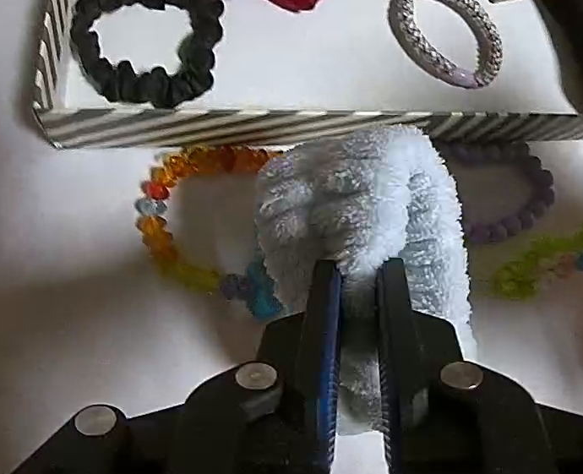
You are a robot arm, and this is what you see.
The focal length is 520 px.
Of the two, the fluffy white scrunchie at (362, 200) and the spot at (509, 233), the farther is the spot at (509, 233).
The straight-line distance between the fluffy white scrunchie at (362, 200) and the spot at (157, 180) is 9.9 cm.
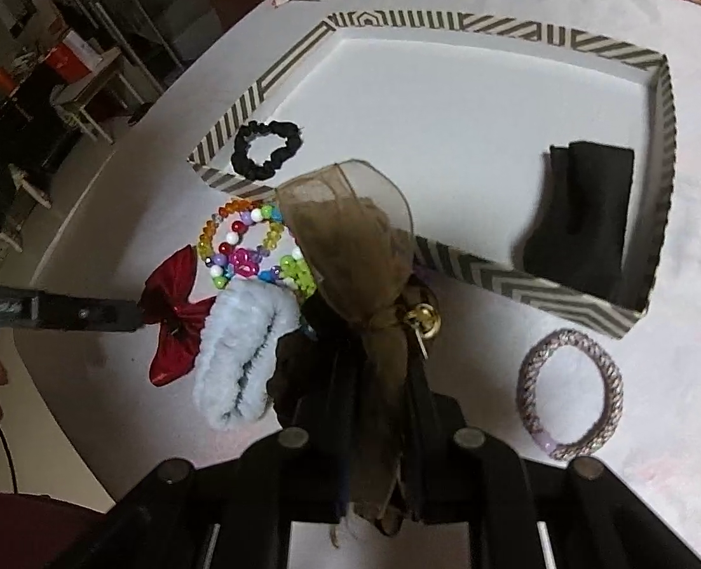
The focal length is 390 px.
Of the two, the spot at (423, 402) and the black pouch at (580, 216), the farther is the black pouch at (580, 216).
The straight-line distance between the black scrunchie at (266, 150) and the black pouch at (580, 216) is 24.9 cm.
